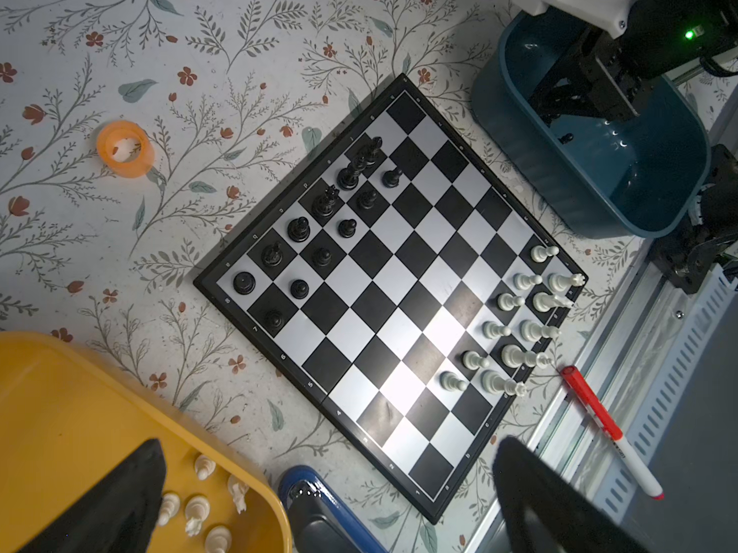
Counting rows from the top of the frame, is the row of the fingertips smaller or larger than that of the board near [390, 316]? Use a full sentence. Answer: The row number is larger for the fingertips.
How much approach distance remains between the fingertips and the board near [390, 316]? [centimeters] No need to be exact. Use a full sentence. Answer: The approach depth from the fingertips to the board near [390, 316] is about 19 centimeters.
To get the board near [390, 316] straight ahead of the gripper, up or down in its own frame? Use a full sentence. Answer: In the gripper frame, pointing straight at the board near [390, 316] requires the gripper to move down.
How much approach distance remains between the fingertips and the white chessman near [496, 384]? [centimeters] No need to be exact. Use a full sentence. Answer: The approach depth from the fingertips to the white chessman near [496, 384] is about 16 centimeters.
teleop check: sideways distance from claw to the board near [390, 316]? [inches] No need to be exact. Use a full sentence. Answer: The sideways correction needed to align the end effector with the board near [390, 316] is 2 inches right.
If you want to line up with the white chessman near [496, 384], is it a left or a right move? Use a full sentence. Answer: In this image, the white chessman near [496, 384] sits on the gripper's right.
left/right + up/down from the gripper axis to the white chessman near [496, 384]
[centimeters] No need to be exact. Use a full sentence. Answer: The sideways and vertical offset from the gripper's axis to the white chessman near [496, 384] is 15 centimeters right and 14 centimeters down.
